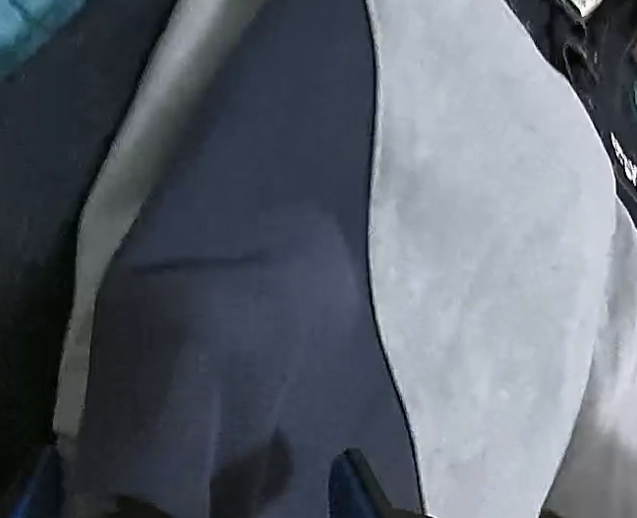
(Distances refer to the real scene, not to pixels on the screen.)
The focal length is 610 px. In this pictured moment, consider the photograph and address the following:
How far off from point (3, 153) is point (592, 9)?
0.515 metres

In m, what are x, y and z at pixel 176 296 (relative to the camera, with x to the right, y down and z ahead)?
(-0.028, 0.007, 0.118)

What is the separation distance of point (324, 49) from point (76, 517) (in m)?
0.126

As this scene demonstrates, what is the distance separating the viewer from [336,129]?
0.151m

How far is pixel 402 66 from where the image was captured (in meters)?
0.165

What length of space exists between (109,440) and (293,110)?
0.086m

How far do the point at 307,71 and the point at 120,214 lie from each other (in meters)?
0.058

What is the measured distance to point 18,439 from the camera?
0.111m

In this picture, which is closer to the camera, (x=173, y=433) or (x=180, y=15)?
(x=173, y=433)

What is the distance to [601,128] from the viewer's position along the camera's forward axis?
0.417 m

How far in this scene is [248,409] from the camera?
0.126 metres

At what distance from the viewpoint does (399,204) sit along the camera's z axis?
0.545 ft

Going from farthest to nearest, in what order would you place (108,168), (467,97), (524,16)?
(524,16) → (467,97) → (108,168)

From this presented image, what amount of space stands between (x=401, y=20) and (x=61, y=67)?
0.310 feet

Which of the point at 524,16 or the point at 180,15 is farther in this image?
the point at 524,16

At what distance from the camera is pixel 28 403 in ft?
0.371

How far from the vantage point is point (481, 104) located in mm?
188

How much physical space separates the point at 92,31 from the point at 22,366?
83 millimetres

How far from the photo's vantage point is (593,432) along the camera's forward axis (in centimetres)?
28.0

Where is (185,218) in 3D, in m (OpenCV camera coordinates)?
(-0.028, -0.009, 0.125)

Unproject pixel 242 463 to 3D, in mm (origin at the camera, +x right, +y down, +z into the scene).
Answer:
(-16, 44, 126)

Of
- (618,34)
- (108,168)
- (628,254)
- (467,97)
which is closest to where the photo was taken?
(108,168)

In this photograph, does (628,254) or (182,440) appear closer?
(182,440)
